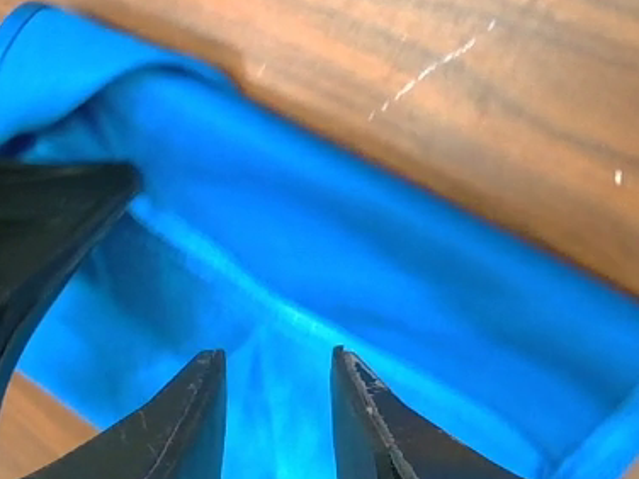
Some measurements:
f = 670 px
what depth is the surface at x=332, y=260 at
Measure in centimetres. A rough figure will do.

I'd say 21cm.

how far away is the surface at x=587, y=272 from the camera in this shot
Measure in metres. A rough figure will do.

It's about 0.19m away.

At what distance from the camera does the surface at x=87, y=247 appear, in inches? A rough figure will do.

That's 9in.

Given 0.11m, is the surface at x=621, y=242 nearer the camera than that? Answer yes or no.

No.

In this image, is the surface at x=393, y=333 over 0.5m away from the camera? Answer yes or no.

No.

